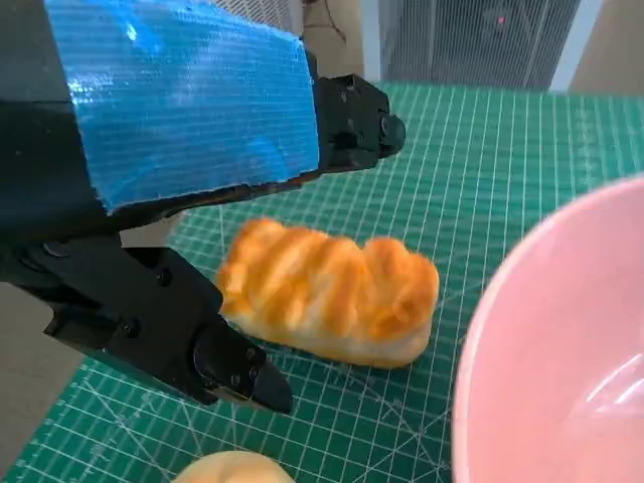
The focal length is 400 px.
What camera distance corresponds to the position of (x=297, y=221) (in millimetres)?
264

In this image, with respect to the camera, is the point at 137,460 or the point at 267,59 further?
the point at 137,460

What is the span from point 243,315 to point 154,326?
0.118m

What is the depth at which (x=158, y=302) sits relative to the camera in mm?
80

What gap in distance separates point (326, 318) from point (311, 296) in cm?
1.3

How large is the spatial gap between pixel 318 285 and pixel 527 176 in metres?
0.170

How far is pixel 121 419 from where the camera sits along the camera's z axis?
0.649 feet

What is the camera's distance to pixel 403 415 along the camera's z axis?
0.181 m

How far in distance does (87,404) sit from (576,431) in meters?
0.233

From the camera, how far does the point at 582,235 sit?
12.8cm

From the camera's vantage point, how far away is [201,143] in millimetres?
66

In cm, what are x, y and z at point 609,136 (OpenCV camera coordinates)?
(20.1, -7.5, 27.2)

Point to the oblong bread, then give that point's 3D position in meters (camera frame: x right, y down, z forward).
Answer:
(326, 303), at (0.003, 0.027, 0.182)

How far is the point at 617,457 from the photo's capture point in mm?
158

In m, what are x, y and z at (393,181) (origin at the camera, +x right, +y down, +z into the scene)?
(0.051, -0.043, 0.275)

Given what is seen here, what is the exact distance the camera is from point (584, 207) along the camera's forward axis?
4.86 inches

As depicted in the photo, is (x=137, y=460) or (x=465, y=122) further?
(x=465, y=122)

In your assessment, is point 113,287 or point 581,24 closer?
point 113,287
